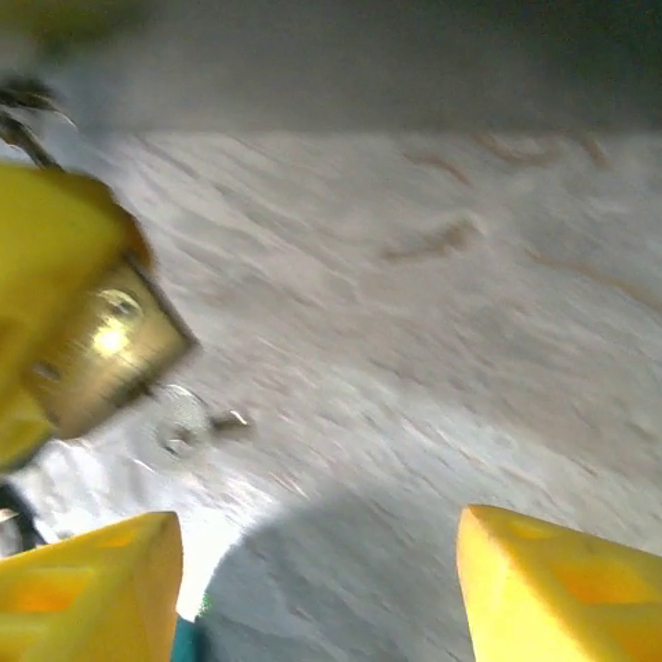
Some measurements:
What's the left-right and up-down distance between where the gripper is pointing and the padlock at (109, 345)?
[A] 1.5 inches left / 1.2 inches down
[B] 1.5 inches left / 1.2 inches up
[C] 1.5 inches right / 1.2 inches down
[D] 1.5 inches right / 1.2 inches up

[B] 1.5 inches left / 1.2 inches up

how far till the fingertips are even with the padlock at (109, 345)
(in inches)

0.6 inches.

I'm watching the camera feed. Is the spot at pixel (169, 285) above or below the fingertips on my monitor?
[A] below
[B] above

[B] above

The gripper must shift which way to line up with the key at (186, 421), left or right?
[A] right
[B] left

[B] left

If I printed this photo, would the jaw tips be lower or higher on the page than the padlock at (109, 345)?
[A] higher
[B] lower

[B] lower

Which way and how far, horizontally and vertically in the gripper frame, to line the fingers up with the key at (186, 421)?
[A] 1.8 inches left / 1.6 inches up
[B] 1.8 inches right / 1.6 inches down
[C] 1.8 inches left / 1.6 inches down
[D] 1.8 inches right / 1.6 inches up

[C] 1.8 inches left / 1.6 inches down

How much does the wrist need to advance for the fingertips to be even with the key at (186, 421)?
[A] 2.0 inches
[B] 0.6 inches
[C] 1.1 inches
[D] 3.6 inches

[D] 3.6 inches

